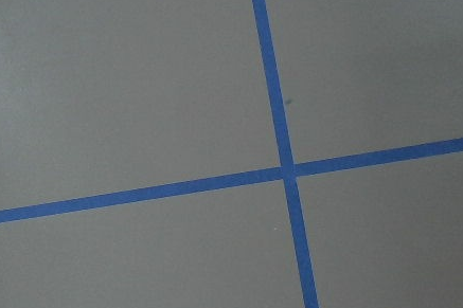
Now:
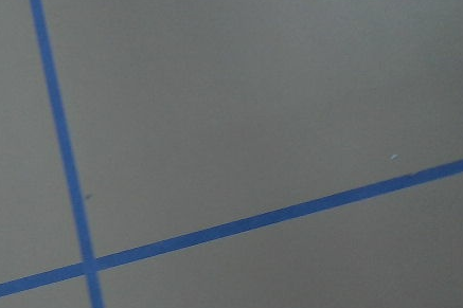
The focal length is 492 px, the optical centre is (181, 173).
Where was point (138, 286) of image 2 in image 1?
[338, 196]
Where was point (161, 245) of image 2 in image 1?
[366, 156]
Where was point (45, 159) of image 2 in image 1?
[247, 59]
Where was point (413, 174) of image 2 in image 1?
out of view
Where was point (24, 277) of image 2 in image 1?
[220, 176]
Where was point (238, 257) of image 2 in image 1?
[450, 177]
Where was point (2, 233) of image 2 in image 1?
[200, 131]
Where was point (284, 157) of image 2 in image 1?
out of view
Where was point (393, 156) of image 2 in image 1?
out of view
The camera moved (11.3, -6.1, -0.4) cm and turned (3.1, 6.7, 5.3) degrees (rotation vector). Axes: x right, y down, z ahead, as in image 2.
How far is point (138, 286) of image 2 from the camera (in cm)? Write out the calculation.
Same point in image 1: (338, 196)
Lens distortion: small
Without the rotation = (338, 196) rotated by (-3.1, -6.7, -5.3) degrees = (280, 210)
Disparity in x = 280 - 138 = 142 px
Pixels from centre = 280 - 181 = 99 px
Depth = (focal length * move right - pixels from centre * move ahead) / disparity = (492 * 11.3 - 99 * (-0.4)) / 142 = (5559.6 - (-39.6)) / 142 = 5599.2 / 142 = 39.4 cm
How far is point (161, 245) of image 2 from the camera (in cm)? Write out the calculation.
Same point in image 1: (366, 156)
Lens distortion: small
Without the rotation = (366, 156) rotated by (-3.1, -6.7, -5.3) degrees = (302, 169)
Disparity in x = 302 - 161 = 141 px
Pixels from centre = 302 - 181 = 121 px
Depth = (focal length * move right - pixels from centre * move ahead) / disparity = (492 * 11.3 - 121 * (-0.4)) / 141 = (5559.6 - (-48.4)) / 141 = 5608 / 141 = 39.8 cm
